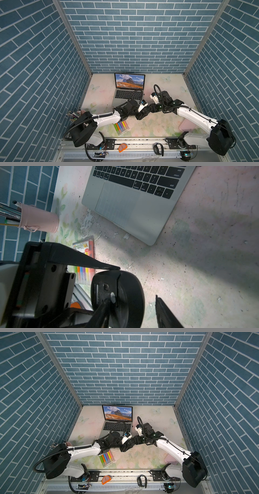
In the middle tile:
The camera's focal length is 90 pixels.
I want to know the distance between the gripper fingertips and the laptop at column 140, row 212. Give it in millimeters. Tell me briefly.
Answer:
Right now, the laptop at column 140, row 212 is 180 mm from the gripper tips.
